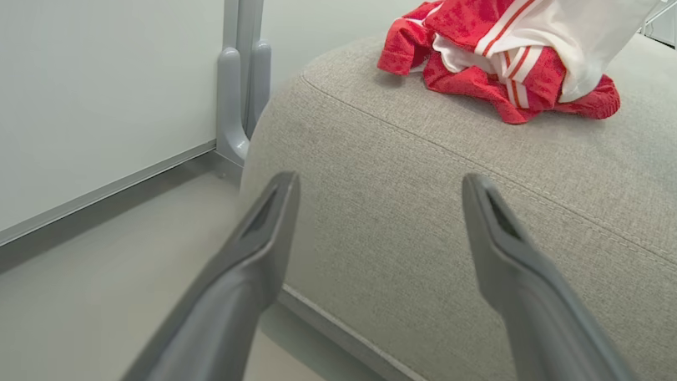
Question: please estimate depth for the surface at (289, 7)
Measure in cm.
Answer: Estimated at 68.3 cm.

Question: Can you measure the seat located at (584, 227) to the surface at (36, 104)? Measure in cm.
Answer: approx 52.9 cm

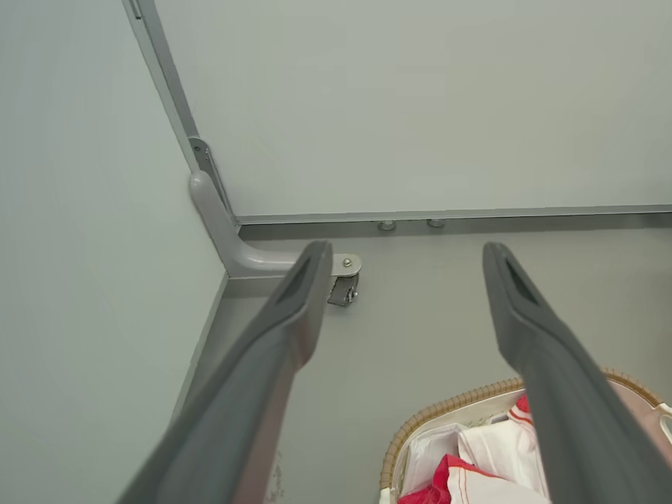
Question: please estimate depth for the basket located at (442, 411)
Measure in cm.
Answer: Estimated at 36.6 cm.

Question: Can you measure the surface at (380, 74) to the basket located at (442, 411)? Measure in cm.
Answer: approx 43.2 cm

